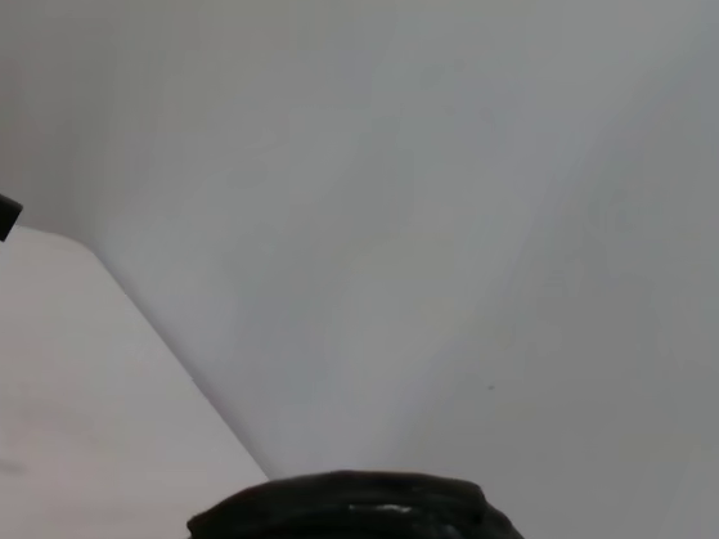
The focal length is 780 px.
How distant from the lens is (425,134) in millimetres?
533

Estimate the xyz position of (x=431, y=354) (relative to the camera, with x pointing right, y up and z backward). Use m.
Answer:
(0.047, -0.055, -0.505)

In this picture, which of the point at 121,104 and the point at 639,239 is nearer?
the point at 639,239

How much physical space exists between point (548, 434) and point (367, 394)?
138mm

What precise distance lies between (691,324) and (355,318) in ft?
0.76

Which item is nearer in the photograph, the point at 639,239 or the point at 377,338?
the point at 639,239

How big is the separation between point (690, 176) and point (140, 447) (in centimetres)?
37.7

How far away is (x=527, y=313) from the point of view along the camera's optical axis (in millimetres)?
463

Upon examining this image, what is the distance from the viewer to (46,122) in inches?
34.82

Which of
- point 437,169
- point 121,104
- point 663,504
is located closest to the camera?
point 663,504

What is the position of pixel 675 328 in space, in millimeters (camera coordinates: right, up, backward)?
(166, -31, -406)

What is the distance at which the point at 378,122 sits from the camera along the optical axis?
0.56m

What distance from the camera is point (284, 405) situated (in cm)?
58.5

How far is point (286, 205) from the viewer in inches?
24.16

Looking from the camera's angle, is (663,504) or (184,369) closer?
(663,504)

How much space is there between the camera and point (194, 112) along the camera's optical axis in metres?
0.71

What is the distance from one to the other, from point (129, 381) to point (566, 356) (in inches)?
12.83

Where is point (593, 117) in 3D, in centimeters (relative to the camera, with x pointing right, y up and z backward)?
(13.6, 8.8, -45.2)

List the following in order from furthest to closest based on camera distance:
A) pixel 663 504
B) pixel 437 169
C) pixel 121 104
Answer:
pixel 121 104
pixel 437 169
pixel 663 504

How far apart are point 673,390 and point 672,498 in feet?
0.18

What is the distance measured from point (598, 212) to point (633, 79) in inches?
3.03

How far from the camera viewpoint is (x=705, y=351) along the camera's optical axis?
39.5 centimetres

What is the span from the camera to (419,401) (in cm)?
50.6
